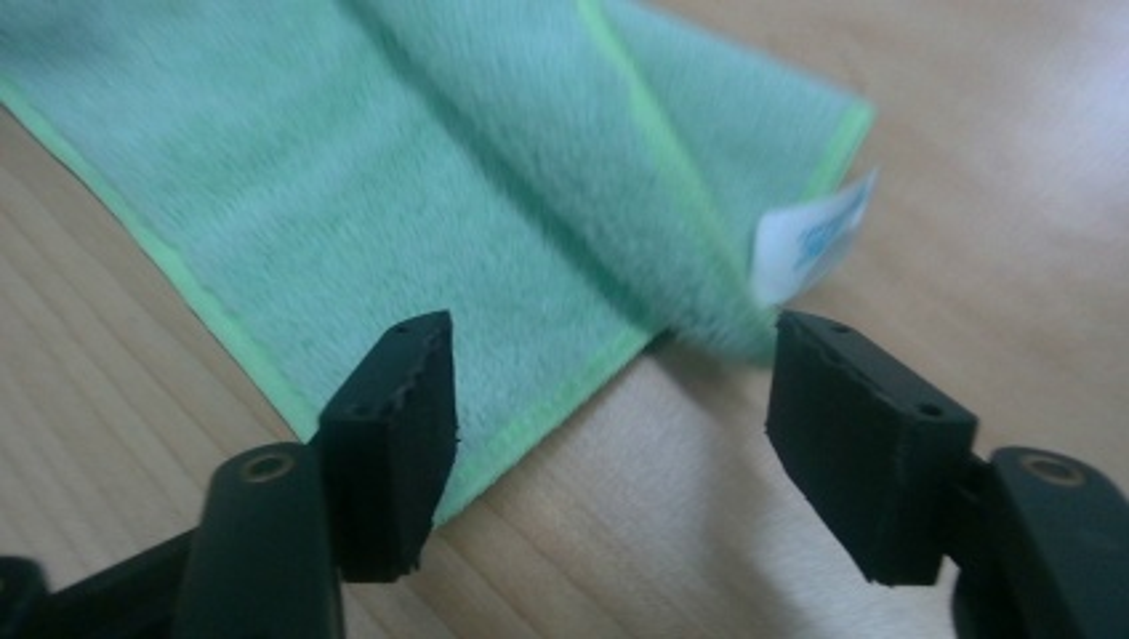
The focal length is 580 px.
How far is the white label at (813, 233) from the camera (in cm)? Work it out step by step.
Actual size ≈ 1.4 cm
Edges: (795, 207), (832, 262)
Size in pixels = √((832 - 795)² + (262 - 207)²) = 66 px
Distance from the camera = focal length × actual size / size in pixels = 580 × 1.4 / 66 = 12.3 cm
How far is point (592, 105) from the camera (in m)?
0.118
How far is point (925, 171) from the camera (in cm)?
15.0
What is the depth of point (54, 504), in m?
0.124
